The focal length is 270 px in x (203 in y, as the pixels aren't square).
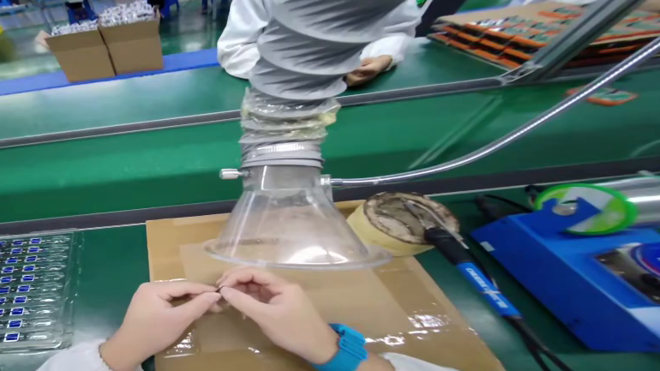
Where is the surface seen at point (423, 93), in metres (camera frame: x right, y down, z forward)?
(0.177, -0.272, 0.864)

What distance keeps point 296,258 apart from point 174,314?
148 millimetres

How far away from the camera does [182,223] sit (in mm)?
401

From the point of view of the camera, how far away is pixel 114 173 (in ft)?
1.500

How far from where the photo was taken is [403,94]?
32.59 inches

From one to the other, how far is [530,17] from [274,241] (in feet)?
3.740

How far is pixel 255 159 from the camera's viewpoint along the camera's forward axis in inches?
11.72

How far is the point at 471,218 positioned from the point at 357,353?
348mm

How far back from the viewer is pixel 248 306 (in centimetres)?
27.4

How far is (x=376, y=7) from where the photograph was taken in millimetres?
220

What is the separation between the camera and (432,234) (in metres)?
0.440

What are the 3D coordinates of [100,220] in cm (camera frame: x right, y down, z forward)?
(-33.4, 7.3, 34.4)

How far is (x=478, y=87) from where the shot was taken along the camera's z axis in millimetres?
953

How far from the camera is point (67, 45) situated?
4.969 feet

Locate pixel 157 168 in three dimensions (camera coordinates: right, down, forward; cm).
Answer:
(-30.5, -5.6, 48.9)
